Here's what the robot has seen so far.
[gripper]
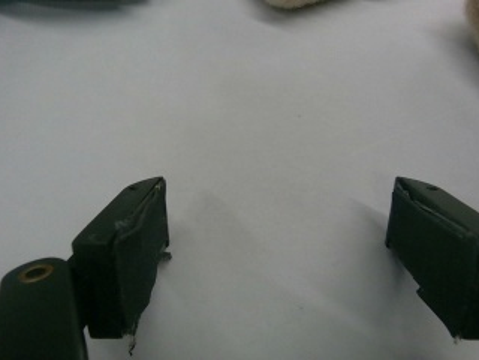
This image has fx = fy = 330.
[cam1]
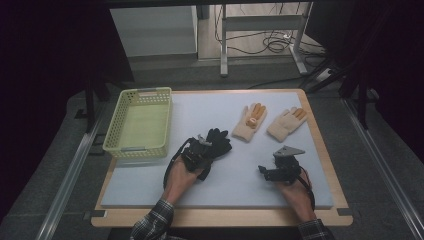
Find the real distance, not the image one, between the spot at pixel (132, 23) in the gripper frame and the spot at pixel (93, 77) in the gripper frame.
~3.9 centimetres

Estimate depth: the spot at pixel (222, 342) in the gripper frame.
~9.2 centimetres

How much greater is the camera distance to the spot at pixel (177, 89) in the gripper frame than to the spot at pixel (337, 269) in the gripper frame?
~4.0 centimetres

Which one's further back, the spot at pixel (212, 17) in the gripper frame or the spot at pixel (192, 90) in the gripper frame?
The spot at pixel (212, 17) in the gripper frame

